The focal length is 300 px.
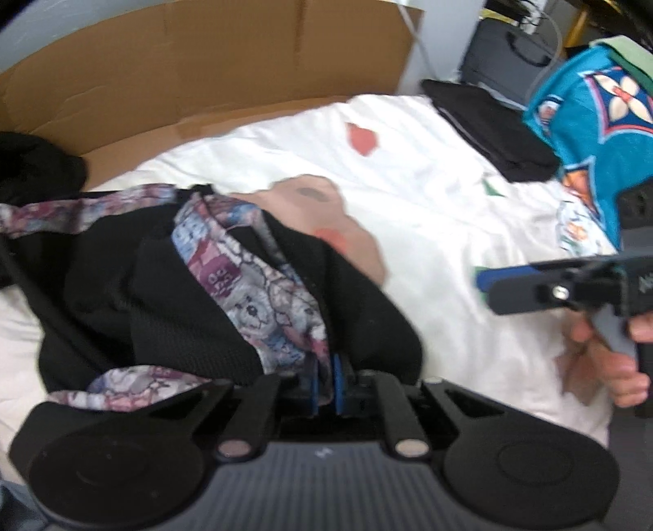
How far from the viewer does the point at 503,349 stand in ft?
0.880

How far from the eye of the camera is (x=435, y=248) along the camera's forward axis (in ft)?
1.052

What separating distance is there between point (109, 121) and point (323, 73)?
0.396m

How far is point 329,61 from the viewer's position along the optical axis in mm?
439

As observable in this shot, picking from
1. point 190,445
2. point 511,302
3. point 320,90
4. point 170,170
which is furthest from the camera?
point 320,90

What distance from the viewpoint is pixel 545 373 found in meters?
0.250

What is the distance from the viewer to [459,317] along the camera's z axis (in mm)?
285

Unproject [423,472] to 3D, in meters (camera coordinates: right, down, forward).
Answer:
(0.020, 0.037, 0.050)

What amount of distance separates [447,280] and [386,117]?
0.322 metres

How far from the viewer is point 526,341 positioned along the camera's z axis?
0.270 metres

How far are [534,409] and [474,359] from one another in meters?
0.088

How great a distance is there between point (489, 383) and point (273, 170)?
34.0 cm

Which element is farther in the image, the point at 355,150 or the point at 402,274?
the point at 355,150

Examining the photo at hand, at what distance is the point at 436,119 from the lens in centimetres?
48.0

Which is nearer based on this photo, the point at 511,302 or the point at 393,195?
the point at 511,302

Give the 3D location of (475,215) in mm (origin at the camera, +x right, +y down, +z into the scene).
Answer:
(198, -92, 357)

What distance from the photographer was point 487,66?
737 millimetres

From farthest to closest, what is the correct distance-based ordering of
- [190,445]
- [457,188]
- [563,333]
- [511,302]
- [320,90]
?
[320,90] > [457,188] > [563,333] > [511,302] > [190,445]

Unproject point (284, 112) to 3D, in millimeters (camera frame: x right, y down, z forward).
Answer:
(-72, -303, 465)

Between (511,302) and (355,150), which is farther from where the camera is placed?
(355,150)

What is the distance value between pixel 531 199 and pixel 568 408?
0.362m

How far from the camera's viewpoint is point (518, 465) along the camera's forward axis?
0.153 ft

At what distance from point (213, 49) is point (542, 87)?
680 mm
